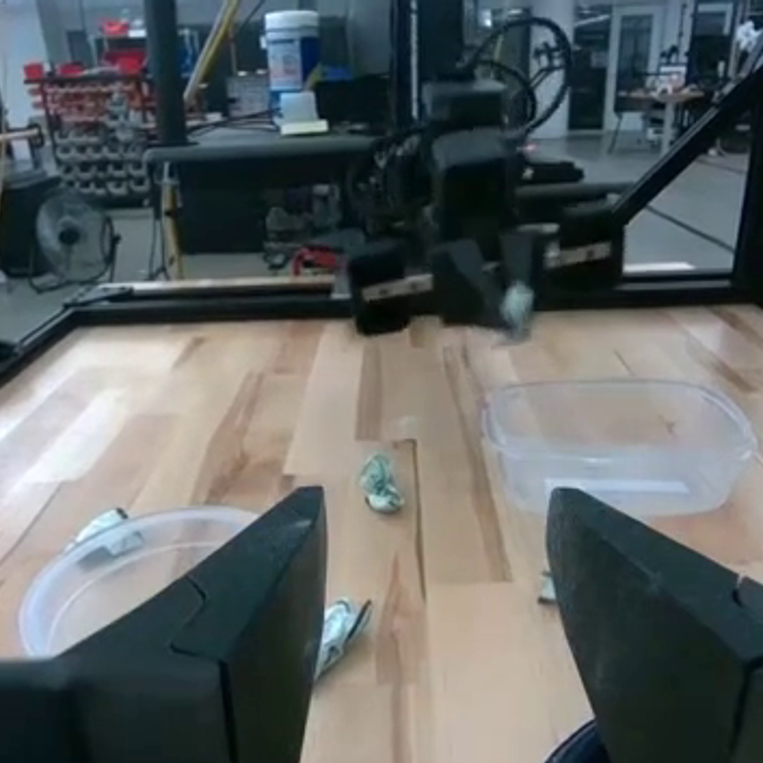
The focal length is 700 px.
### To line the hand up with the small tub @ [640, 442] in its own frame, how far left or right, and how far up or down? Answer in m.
0.162 to the right; 0.130 down

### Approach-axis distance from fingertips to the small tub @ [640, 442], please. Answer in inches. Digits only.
12.8

